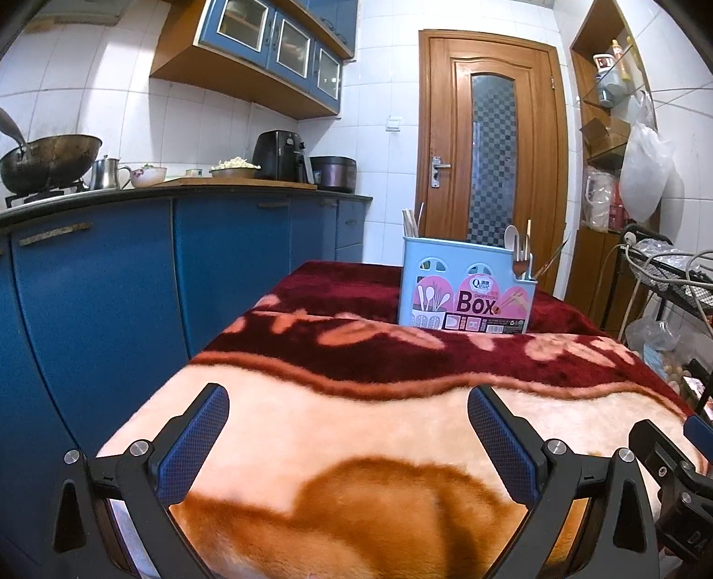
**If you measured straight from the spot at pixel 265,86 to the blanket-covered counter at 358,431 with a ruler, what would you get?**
Approximately 1406 mm.

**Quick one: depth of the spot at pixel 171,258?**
Approximately 537 mm.

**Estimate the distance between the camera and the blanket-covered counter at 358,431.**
Approximately 176 mm.

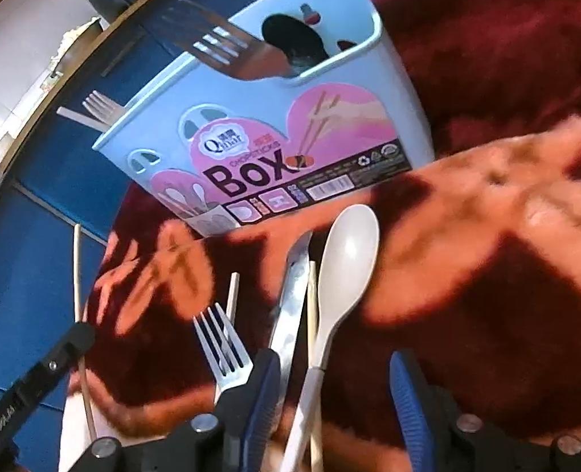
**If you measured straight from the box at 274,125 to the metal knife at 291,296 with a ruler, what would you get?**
Approximately 86 mm.

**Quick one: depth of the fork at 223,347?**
Approximately 168 mm.

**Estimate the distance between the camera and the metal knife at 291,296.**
Approximately 174 mm.

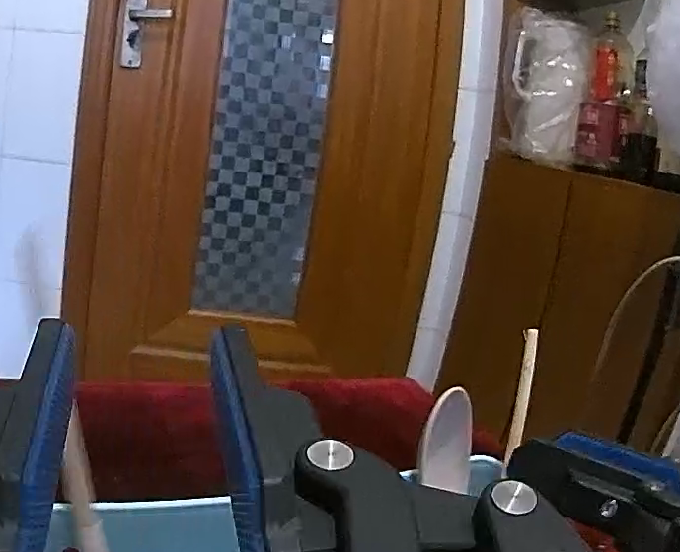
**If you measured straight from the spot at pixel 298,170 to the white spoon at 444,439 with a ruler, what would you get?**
Approximately 1214 mm.

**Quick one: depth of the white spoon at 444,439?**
Approximately 209 mm.

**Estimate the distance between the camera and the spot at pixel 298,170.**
Approximately 1378 mm.

